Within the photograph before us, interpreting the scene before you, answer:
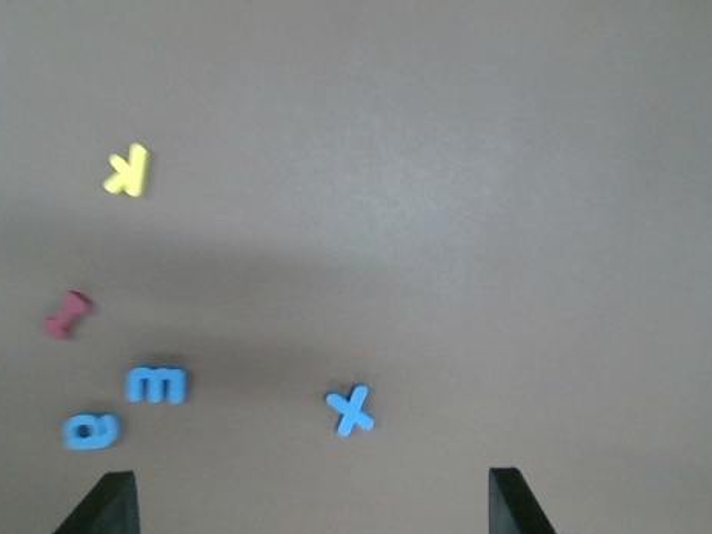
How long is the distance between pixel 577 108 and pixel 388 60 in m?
0.138

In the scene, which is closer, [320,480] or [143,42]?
[143,42]

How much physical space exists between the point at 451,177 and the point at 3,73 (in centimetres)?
31.1

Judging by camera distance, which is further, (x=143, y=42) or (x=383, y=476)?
(x=383, y=476)

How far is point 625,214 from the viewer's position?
1.400 feet

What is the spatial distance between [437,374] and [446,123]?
17.8 centimetres

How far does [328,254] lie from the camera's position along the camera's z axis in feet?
1.371

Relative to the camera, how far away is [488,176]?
0.419 metres

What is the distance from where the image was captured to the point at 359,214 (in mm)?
416

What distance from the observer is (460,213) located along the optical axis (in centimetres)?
42.0

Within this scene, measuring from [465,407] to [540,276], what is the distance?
0.109 metres

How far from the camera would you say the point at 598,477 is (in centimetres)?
44.4

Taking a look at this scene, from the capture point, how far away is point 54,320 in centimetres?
40.7

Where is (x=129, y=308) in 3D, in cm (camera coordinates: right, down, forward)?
(-15.7, 2.9, 41.3)

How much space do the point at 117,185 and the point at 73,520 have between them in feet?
1.034

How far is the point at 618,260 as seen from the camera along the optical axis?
43.0cm

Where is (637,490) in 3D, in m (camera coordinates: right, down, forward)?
(0.212, 0.168, 0.447)

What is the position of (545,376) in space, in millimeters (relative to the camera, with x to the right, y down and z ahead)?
(138, 80, 435)

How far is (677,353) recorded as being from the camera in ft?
1.441

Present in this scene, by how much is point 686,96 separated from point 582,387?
8.75 inches

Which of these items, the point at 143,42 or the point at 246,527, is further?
the point at 246,527
